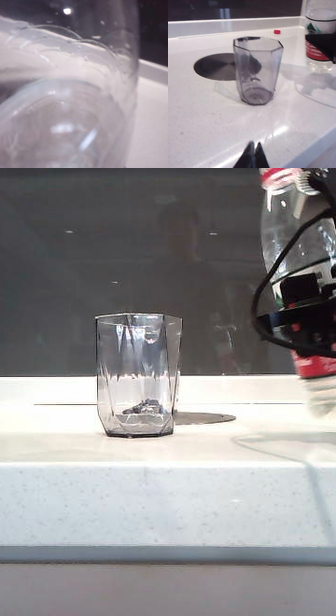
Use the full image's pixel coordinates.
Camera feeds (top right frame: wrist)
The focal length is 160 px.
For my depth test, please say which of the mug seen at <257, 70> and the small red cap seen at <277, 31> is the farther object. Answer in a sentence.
Between the mug seen at <257, 70> and the small red cap seen at <277, 31>, the object deeper in the scene is the small red cap.
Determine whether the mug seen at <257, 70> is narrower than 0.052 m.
no
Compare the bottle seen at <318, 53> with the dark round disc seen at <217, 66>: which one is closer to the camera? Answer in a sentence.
Depth-wise, of the bottle seen at <318, 53> and the dark round disc seen at <217, 66>, the nearer is the bottle.
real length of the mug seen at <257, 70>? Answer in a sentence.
The maximum extent of the mug seen at <257, 70> is roughly 12.3 cm.
